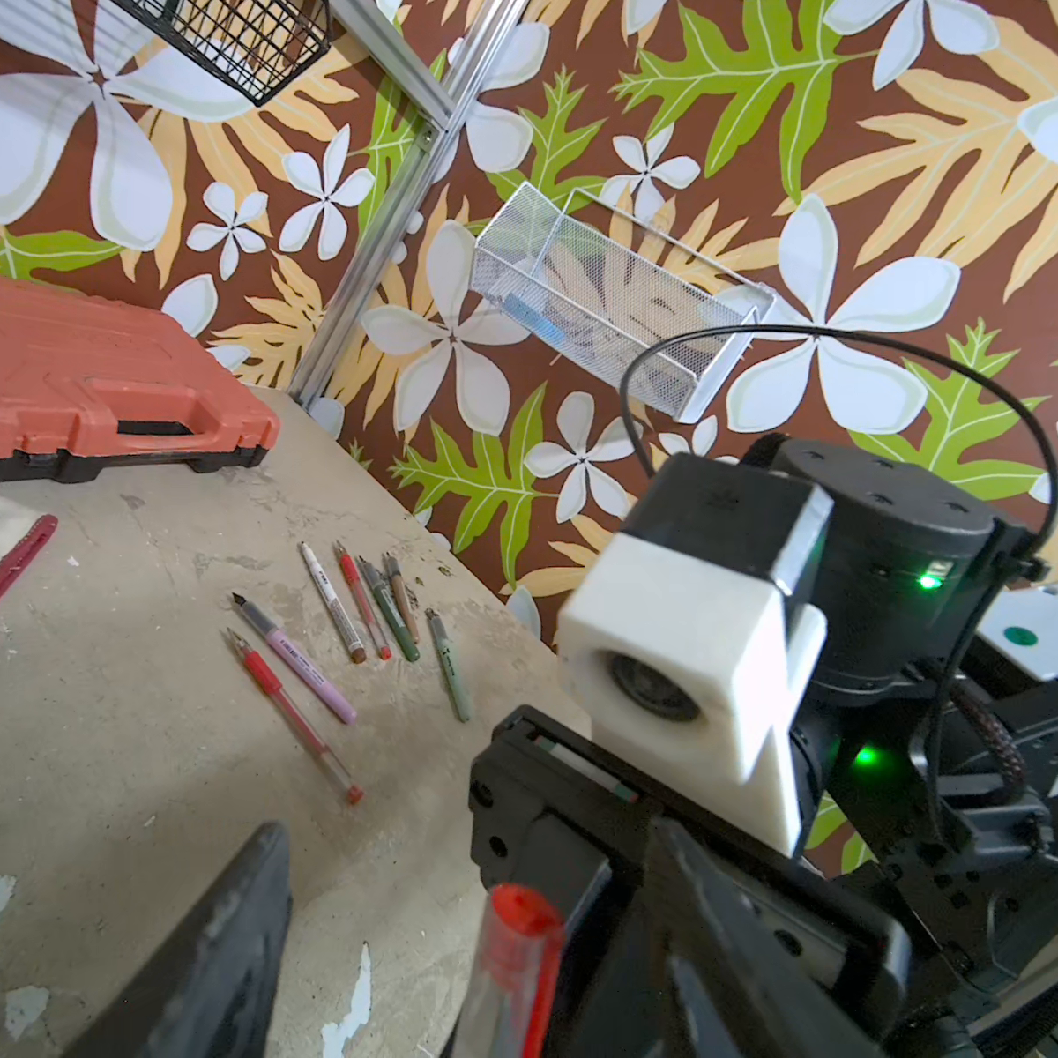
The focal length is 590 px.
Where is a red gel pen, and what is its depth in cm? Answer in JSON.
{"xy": [501, 1008], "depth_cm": 8.4}
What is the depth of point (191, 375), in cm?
53.3
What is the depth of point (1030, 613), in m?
0.253
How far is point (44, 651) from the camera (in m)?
0.317
